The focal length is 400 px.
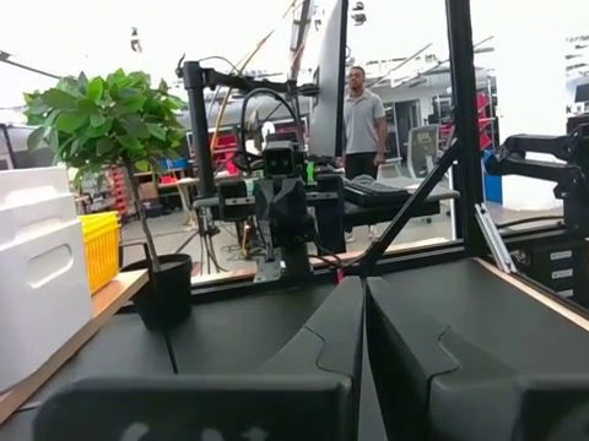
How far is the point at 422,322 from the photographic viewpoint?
0.074m

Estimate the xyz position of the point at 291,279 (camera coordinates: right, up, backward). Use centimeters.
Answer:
(-0.4, -9.4, -63.3)

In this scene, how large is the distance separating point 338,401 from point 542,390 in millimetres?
18

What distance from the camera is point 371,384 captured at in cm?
35.4

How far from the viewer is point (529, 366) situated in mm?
345

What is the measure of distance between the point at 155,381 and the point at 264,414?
0.010 metres

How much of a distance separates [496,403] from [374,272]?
2.061 feet

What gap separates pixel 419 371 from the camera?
0.197 feet

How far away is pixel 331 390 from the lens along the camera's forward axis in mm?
34

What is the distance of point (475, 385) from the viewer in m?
0.044

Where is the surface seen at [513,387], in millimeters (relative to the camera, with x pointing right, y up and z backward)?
(20, -16, -35)

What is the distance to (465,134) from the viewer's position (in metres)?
0.682

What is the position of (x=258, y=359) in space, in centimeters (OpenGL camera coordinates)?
(-3.9, -15.2, -43.7)

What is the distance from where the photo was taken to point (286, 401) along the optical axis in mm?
35

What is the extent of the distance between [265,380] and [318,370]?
0.083 feet

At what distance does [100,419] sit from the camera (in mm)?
37
